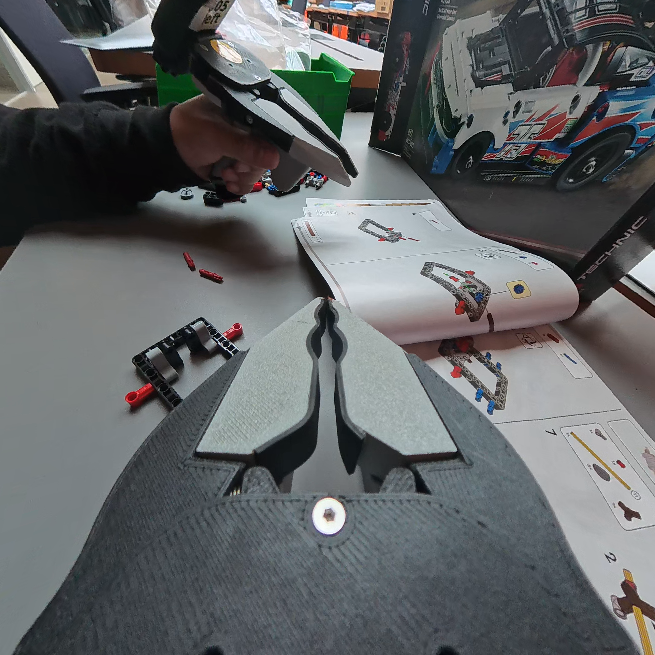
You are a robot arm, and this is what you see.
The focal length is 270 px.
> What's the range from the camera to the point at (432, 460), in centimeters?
Approximately 6.4 centimetres
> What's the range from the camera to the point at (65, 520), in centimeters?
Approximately 13.7 centimetres
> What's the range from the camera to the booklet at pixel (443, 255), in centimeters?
Approximately 25.3 centimetres
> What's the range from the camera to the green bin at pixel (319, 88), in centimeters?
Approximately 42.4 centimetres
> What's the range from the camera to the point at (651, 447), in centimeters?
Approximately 17.8 centimetres
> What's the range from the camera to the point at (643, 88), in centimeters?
Approximately 18.1 centimetres
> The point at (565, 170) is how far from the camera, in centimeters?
Approximately 23.3 centimetres
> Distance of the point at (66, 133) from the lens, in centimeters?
Approximately 25.4 centimetres
